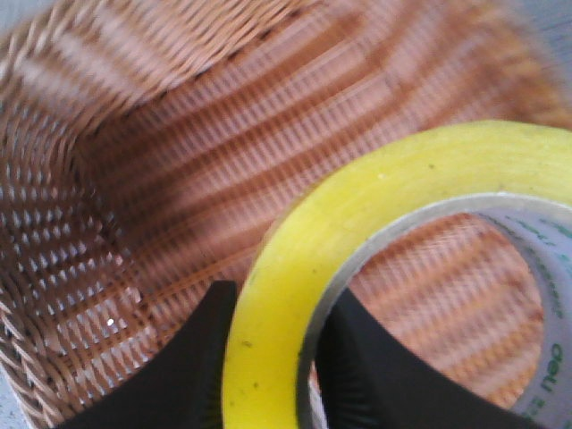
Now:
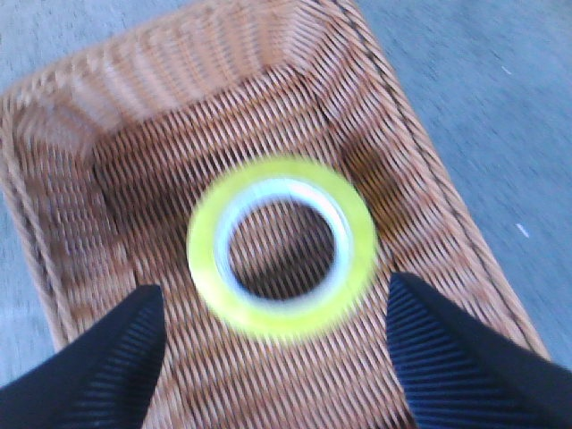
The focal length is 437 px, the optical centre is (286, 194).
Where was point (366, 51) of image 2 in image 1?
out of view
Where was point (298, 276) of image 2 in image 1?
hidden
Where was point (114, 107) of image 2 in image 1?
[90, 93]
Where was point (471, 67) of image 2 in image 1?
out of view
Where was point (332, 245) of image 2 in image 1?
hidden
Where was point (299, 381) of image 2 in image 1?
out of view
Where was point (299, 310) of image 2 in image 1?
hidden
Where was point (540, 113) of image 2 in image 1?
out of view
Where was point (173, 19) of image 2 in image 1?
out of view
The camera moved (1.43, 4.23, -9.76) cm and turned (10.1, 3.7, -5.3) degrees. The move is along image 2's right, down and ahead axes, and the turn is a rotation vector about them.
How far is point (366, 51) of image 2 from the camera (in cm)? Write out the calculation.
Same point in image 1: out of view, so can't triangulate
Depth ≈ 27.8 cm
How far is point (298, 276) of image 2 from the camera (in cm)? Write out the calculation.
Same point in image 1: hidden, so can't triangulate
Depth ≈ 31.5 cm
